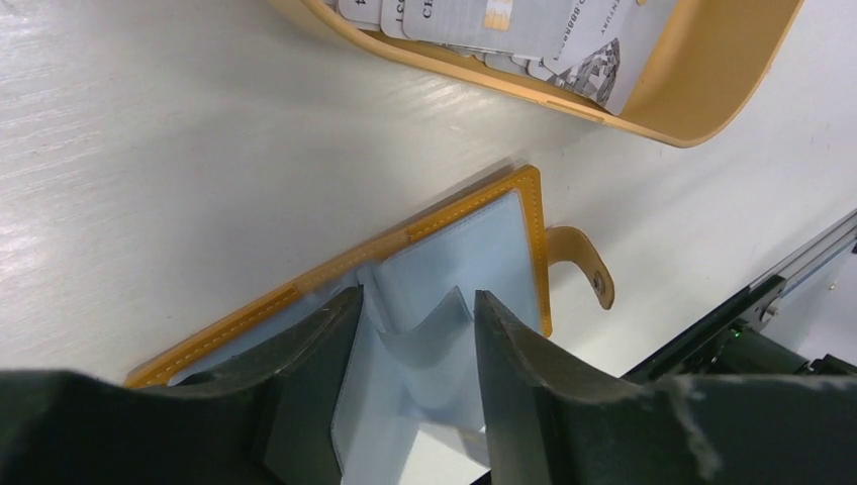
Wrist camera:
Measured at the fingertips, my distance to the card at [504, 25] is 3.4 inches.
